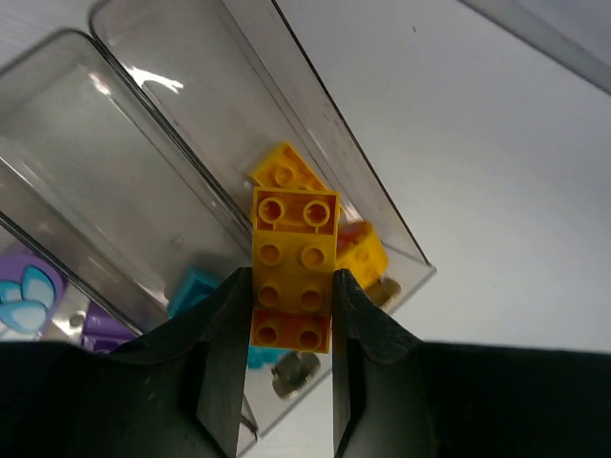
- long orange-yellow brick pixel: 294,258
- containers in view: yes
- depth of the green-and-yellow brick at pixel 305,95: not found
